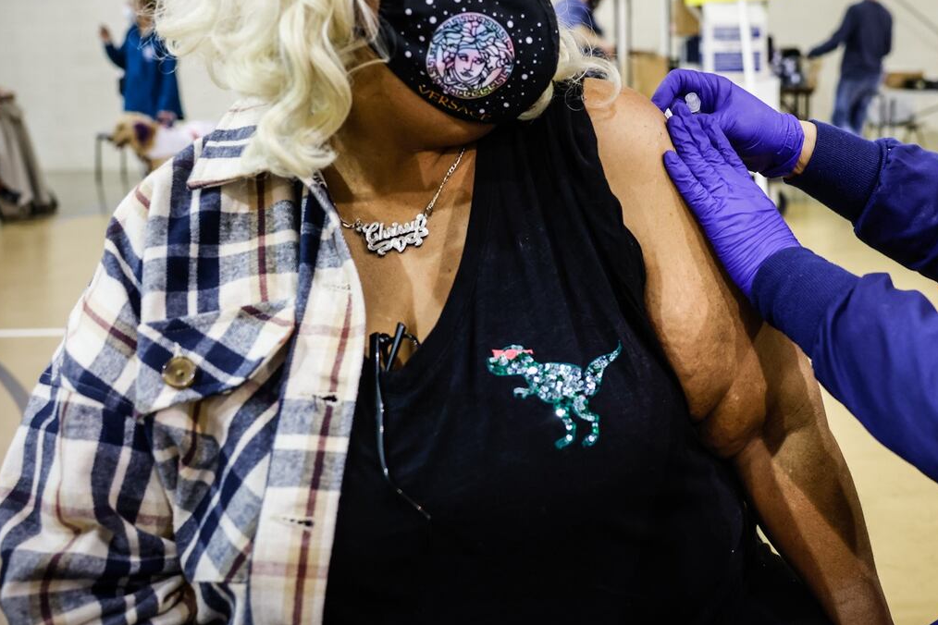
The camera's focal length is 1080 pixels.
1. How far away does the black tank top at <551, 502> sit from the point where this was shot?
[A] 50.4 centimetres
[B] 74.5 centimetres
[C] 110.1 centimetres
B
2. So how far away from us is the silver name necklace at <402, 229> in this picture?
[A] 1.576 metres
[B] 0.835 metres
B
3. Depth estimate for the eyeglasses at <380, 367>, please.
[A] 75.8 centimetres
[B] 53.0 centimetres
A
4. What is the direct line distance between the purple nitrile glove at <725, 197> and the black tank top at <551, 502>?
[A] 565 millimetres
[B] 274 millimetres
B
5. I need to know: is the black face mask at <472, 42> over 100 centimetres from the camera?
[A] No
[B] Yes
A
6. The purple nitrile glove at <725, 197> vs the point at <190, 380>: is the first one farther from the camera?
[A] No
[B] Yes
B
